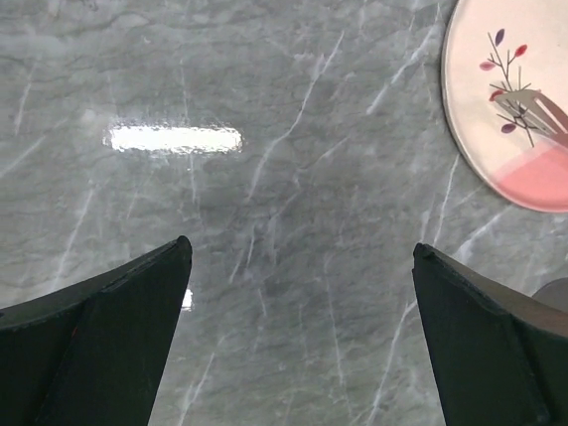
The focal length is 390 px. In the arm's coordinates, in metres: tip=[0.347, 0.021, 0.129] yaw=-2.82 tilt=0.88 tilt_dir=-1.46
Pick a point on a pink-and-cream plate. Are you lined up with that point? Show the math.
Pink-and-cream plate: pixel (526, 28)
Where the gripper would land if lowered straight down: (267, 225)
Offset right in the picture ≈ 0.193 m
Offset up in the picture ≈ 0.149 m
Picture right, in the arm's axes = (cos(yaw), sin(yaw)) = (cos(-2.82), sin(-2.82)) = (-0.949, -0.316)
Picture up, in the arm's axes = (-sin(yaw), cos(yaw)) = (0.316, -0.949)
Move = offset right × picture right + offset up × picture up = 0.193 × (-0.949, -0.316) + 0.149 × (0.316, -0.949) = (-0.136, -0.202) m
New position = tip + move = (0.347, 0.021) + (-0.136, -0.202) = (0.211, -0.181) m
Length of the move = √((-0.136)² + (-0.202)²) = 0.244 m
Lined up (within 0.02 m)? 0.244 ≥ 0.02, so no
